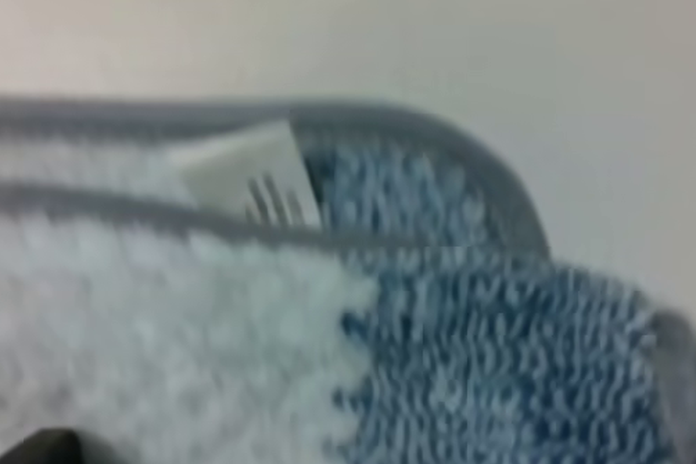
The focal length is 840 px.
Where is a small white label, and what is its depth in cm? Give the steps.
Location: (247, 172)
Edges: (194, 199), (307, 170)
Size in the image = sqrt((307 - 194)^2 + (199 - 170)^2) = 117 px
Real size: about 2.0 cm
Distance = focal length * real size / size in the image = 840 * 2.0 / 117 = 14.4 cm
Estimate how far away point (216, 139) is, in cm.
14.4
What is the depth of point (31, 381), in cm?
12.1
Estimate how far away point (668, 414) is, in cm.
11.8
